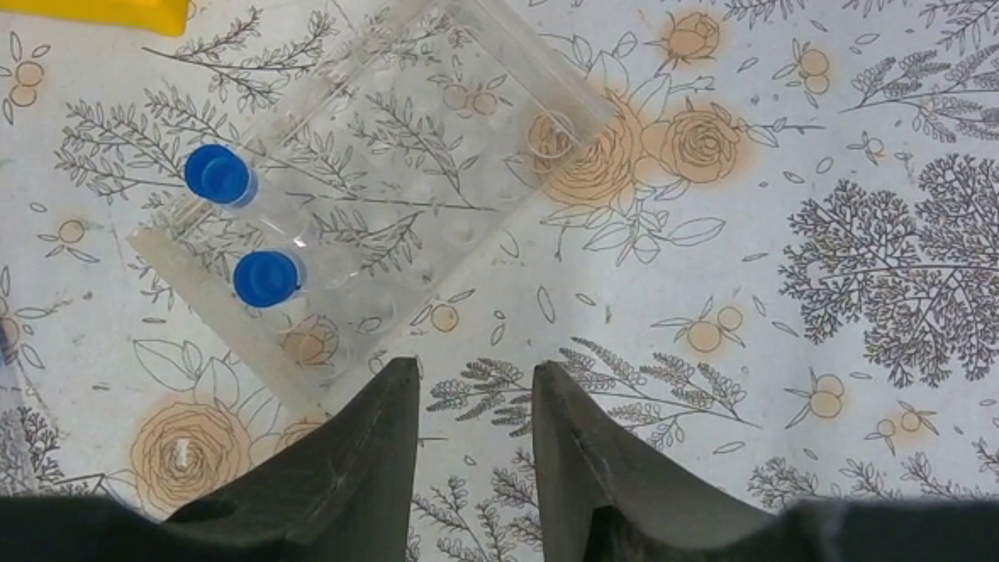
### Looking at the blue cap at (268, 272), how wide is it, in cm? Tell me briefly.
Width-wise, the blue cap at (268, 272) comes in at 1.5 centimeters.

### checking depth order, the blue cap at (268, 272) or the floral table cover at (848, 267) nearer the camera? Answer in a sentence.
Checking the blue cap at (268, 272) against the floral table cover at (848, 267), the one with less depth is the blue cap.

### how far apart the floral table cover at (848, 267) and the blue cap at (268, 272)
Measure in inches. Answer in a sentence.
A string stretched from the floral table cover at (848, 267) to the blue cap at (268, 272) would measure 7.8 inches.

